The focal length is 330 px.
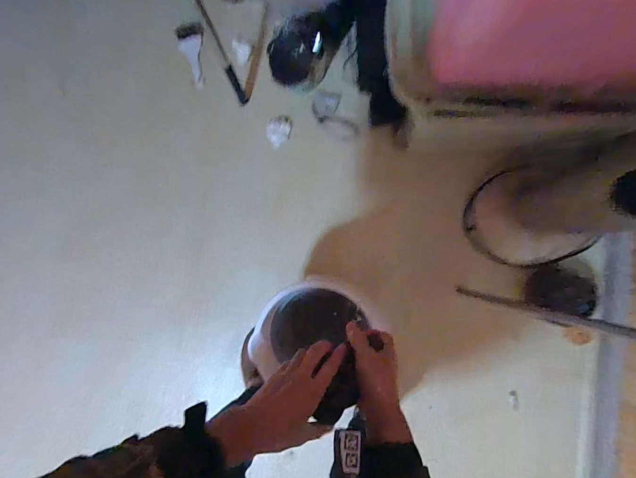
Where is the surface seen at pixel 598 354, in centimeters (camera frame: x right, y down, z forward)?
(72.5, 29.7, 84.5)

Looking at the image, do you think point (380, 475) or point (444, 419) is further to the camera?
point (444, 419)

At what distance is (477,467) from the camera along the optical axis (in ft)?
3.008

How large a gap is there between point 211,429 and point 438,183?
0.820 m

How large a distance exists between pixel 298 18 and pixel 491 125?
57.8 cm

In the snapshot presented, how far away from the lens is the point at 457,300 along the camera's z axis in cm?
95.4

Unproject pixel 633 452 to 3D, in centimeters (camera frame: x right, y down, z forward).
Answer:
(71.4, 48.2, 73.9)

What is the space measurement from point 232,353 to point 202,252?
341mm

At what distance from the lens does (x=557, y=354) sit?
2.929 feet

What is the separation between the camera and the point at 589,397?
0.860 m

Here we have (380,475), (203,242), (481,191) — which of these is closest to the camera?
(380,475)

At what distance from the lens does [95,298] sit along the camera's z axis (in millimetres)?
914

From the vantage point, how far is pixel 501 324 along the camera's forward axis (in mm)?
939

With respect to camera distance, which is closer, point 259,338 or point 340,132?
point 259,338

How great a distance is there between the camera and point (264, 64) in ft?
3.065

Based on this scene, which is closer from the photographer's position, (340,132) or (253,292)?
(340,132)

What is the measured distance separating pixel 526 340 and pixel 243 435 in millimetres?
883

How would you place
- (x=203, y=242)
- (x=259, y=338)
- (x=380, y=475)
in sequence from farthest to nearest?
(x=203, y=242) > (x=259, y=338) > (x=380, y=475)

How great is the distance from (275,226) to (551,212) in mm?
779

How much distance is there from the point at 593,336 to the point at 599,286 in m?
0.131

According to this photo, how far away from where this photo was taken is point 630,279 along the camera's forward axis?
2.601ft

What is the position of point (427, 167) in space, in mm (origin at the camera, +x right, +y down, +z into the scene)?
(307, -199, 914)

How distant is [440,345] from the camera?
96.2 cm
